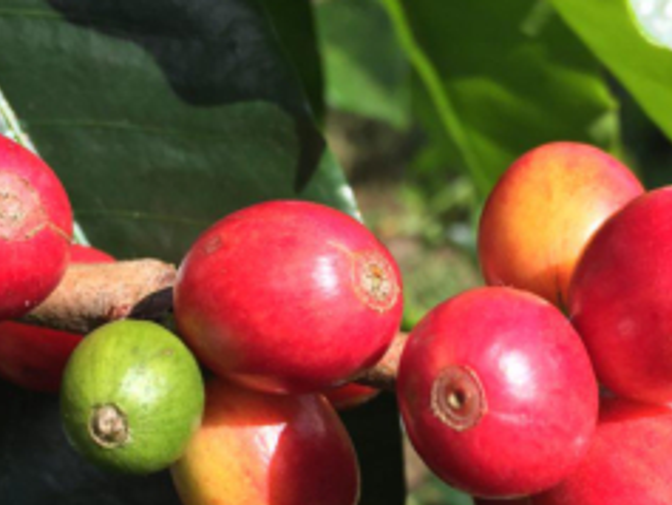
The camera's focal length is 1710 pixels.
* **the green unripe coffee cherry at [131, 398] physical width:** 0.9 cm.
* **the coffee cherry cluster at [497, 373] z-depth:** 11.5 cm.
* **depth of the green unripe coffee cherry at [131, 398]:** 11.1 cm.
